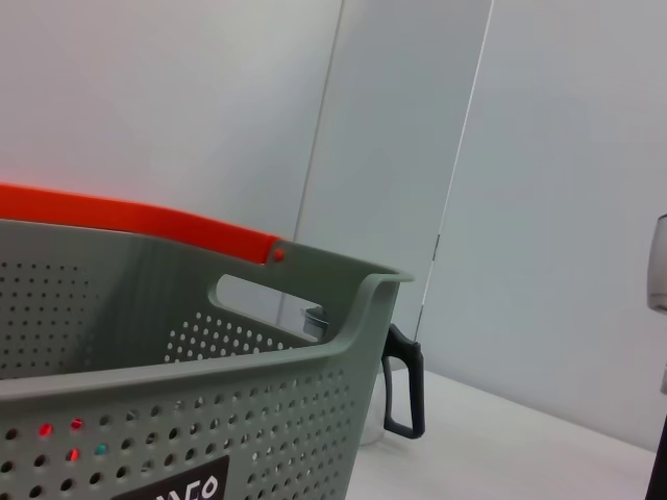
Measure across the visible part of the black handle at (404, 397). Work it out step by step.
Real size ≈ 10.3 cm
Edges: (401, 331), (406, 437)
Apparent size = √((406 - 401)² + (437 - 331)²) = 106 px
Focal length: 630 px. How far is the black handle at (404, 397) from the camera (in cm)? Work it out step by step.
Distance = focal length × real size / apparent size = 630 × 10.3 / 106 = 61.2 cm
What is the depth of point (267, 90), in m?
0.596
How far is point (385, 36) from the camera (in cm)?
72.9
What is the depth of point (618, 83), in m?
0.862
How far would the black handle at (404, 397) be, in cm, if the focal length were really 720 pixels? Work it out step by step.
Distance = focal length × real size / apparent size = 720 × 10.3 / 106 = 70.0 cm
